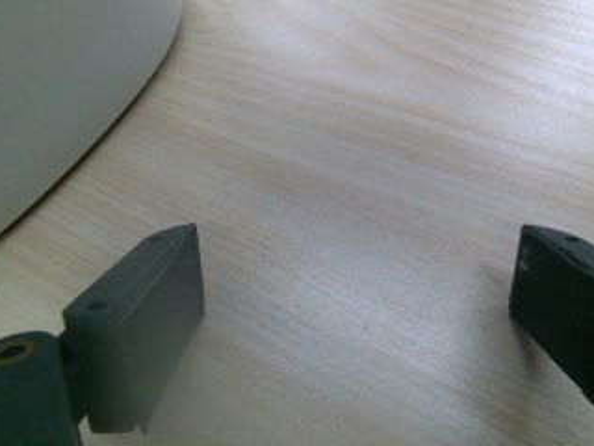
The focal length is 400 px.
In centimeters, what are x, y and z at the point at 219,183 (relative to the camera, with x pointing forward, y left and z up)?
(13.6, 2.5, 1.3)

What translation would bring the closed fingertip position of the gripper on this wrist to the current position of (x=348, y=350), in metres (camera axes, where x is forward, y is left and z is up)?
(-0.004, 0.002, -0.028)

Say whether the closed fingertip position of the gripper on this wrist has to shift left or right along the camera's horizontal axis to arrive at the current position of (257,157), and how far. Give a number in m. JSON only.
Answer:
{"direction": "left", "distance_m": 0.029}

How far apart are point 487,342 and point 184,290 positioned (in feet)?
0.261

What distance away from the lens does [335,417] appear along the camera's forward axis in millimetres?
101

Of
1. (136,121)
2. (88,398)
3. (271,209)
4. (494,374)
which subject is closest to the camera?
(88,398)

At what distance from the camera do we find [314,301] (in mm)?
115

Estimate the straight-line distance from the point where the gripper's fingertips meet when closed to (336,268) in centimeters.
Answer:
1.1

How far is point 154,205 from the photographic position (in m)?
0.135

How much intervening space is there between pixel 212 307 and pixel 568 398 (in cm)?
9.7

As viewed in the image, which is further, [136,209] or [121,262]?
[136,209]

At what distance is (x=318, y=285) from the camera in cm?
11.7

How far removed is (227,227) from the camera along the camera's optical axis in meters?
0.128

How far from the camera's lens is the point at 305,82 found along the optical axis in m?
0.154

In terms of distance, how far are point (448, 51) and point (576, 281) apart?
0.381 ft

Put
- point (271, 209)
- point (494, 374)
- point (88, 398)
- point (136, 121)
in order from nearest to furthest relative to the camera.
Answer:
point (88, 398)
point (494, 374)
point (271, 209)
point (136, 121)

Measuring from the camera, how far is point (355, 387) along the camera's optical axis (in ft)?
0.340

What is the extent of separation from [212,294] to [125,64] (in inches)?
3.54

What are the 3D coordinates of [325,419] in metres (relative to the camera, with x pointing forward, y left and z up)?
(0.101, -0.007, -0.049)

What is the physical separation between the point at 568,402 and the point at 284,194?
0.097m

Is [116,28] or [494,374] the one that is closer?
[494,374]

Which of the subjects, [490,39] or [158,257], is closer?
[158,257]

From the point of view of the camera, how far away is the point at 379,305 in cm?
11.3

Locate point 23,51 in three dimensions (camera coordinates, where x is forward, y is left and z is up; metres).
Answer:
(0.116, 0.076, 0.048)

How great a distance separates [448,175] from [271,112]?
0.066 m

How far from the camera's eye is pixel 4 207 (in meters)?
0.132

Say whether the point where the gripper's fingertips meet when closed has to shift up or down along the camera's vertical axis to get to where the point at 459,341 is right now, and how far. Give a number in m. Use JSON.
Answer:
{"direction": "down", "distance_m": 0.026}
